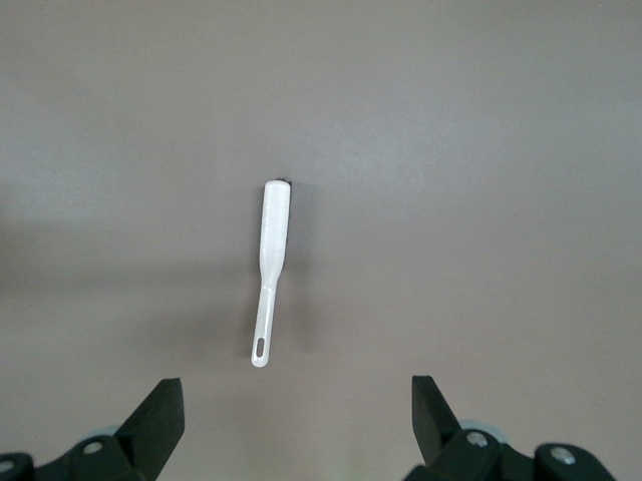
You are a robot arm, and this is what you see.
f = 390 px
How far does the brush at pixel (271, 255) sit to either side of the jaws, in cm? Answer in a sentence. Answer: Centering the tool tip on the brush at pixel (271, 255) calls for a sideways translation of 6.4 centimeters left.
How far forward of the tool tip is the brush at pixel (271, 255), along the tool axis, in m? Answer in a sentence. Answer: The brush at pixel (271, 255) lies ahead of the gripper tips, along the gripper axis, by 0.427 meters.
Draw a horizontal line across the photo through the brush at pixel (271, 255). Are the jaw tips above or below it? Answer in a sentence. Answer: In the photo, the jaw tips are below the brush at pixel (271, 255).
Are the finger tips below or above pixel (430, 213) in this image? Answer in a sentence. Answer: The finger tips appear below pixel (430, 213) in the image.
